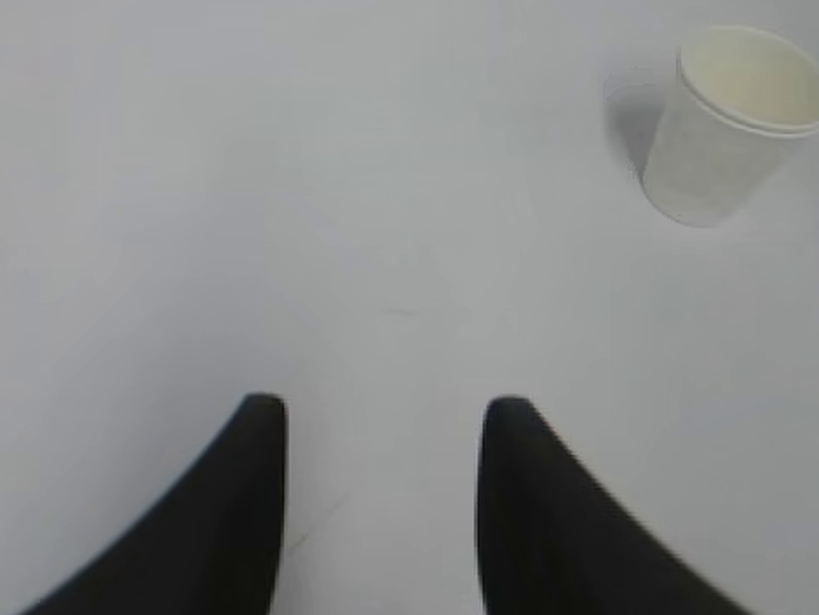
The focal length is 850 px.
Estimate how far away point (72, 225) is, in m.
0.403
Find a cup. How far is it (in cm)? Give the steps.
Position in the image: (751, 96)
Edge pixels: (678, 73), (771, 172)
Apparent span = √((771 − 678)² + (172 − 73)²) = 136 px
Actual span ≈ 6.2 cm
Depth = focal length × actual span ÷ apparent span = 850 × 6.2 ÷ 136 = 38.8 cm
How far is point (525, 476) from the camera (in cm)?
9.1
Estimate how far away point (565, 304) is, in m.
0.398
